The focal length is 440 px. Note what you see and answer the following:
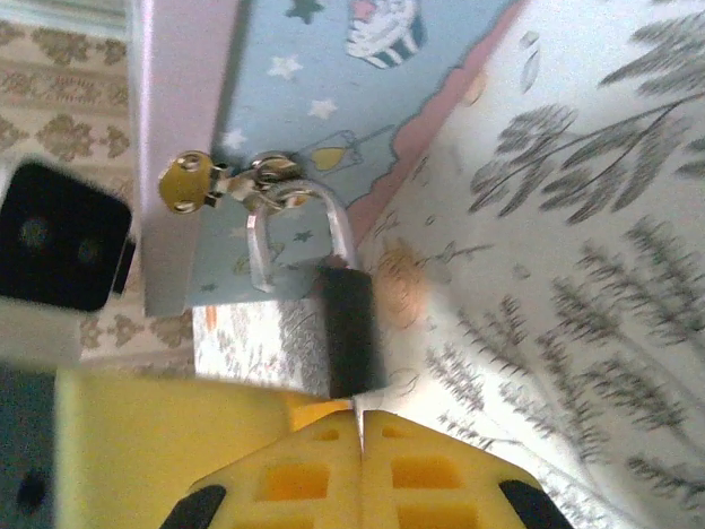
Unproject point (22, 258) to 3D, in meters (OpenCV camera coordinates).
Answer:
(-0.092, -0.002, 0.122)

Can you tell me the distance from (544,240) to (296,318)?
16.1 centimetres

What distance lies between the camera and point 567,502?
90mm

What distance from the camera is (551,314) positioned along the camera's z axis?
0.092 m

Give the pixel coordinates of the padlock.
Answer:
(350, 324)

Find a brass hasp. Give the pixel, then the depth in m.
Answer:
(185, 181), 0.108 m

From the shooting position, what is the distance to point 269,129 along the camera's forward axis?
10.3cm

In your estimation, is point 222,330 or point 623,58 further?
point 222,330

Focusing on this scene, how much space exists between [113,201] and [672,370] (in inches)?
6.05

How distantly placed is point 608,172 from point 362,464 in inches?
2.63

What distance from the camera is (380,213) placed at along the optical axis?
152mm

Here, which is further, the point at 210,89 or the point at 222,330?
the point at 222,330

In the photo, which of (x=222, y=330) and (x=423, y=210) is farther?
(x=222, y=330)

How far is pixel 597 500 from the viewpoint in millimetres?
84

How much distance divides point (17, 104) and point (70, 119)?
6.3 cm

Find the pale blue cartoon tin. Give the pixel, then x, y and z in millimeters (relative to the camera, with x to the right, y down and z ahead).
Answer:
(330, 96), at (-5, -38, 100)

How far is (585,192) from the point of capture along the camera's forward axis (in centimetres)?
8.4

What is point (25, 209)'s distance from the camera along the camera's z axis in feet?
0.397

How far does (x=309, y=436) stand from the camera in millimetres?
78

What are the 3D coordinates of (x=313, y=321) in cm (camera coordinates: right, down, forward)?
(-1.9, 2.7, 21.2)
